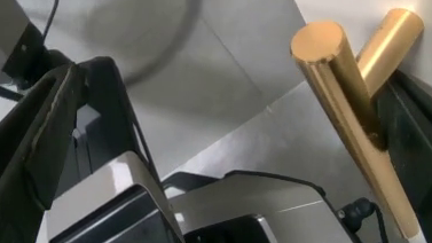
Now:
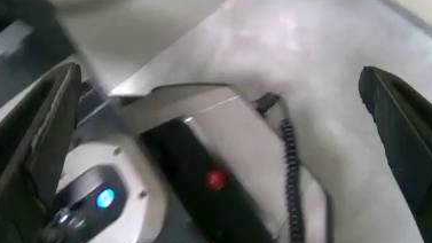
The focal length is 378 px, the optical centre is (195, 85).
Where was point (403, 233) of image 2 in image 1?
out of view
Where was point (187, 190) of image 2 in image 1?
out of view
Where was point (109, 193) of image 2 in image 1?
out of view
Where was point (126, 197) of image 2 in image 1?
out of view
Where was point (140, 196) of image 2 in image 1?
out of view
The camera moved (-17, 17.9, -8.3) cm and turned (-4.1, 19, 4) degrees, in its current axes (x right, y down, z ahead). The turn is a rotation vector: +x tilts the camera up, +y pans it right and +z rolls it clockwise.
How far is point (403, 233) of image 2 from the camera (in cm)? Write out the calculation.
In image 1: out of view, so can't triangulate
Depth ~ 65.6 cm
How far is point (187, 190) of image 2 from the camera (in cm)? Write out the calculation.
In image 1: out of view, so can't triangulate
Depth ~ 66.7 cm
